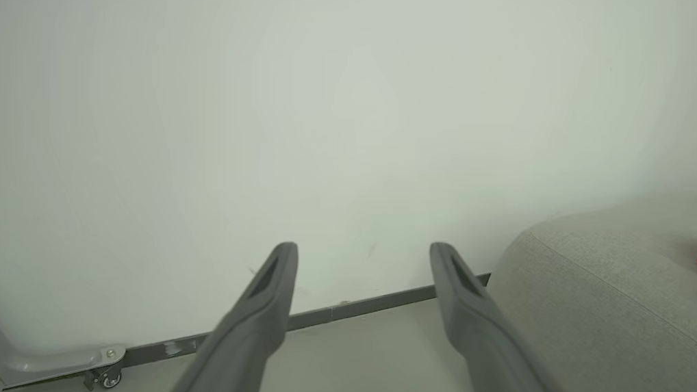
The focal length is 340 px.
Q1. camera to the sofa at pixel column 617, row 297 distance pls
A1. ~42.8 cm

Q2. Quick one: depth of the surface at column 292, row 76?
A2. ~62.9 cm

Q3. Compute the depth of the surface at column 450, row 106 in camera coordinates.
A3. ~72.6 cm

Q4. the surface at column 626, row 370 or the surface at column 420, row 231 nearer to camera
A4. The surface at column 626, row 370

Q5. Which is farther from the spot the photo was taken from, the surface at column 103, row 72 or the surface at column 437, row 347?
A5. The surface at column 437, row 347

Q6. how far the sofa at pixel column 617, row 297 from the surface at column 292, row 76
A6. ~63.6 cm

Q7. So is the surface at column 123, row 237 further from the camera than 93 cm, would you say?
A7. No

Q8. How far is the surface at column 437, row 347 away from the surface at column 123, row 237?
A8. ~71.7 cm

